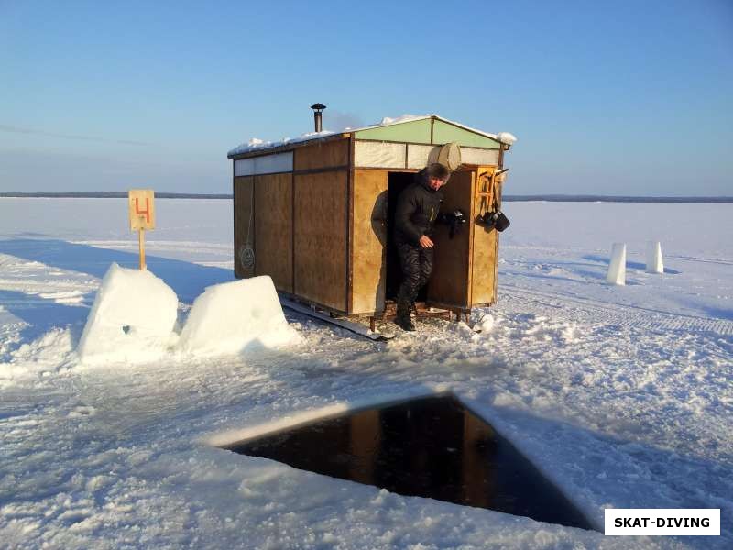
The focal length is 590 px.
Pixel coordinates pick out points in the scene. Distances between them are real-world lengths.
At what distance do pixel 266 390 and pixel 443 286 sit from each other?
3.50 metres

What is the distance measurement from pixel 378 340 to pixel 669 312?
503 centimetres

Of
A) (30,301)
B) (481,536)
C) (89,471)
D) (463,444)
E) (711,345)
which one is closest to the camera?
(481,536)

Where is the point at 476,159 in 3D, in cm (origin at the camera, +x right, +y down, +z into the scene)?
(150, -158, 802)

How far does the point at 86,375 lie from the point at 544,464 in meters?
4.34

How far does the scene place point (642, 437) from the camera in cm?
457

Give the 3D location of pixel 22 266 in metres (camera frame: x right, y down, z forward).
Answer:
(-8.00, -0.20, 13.70)

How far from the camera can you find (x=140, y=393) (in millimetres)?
5348

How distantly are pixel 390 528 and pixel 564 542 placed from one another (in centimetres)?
95

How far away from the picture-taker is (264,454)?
4246 mm

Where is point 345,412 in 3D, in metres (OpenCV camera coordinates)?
(-0.18, 1.19, 5.11)

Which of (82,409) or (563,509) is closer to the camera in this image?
(563,509)

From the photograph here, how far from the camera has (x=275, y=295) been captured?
7.24m

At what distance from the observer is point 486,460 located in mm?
4262

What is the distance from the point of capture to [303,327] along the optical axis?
8141 millimetres

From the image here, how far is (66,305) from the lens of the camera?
907 cm

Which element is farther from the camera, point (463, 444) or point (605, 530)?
point (463, 444)

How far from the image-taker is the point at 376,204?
7.36m

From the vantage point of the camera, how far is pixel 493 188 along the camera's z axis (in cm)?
777

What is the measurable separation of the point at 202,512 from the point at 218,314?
3512 millimetres

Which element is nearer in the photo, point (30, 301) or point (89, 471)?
point (89, 471)

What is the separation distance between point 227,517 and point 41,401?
266 cm

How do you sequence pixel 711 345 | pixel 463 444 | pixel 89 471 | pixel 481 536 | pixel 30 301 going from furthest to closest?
pixel 30 301 > pixel 711 345 > pixel 463 444 > pixel 89 471 > pixel 481 536
